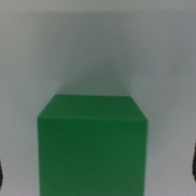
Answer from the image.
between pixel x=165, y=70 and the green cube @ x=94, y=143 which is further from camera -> pixel x=165, y=70
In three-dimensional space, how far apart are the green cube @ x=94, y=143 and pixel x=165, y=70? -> 7.1 cm
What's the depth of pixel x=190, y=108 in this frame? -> 16.7 cm
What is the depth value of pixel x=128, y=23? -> 15.5 cm
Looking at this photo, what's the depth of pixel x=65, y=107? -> 14.1 cm
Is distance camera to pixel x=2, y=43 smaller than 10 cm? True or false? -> false
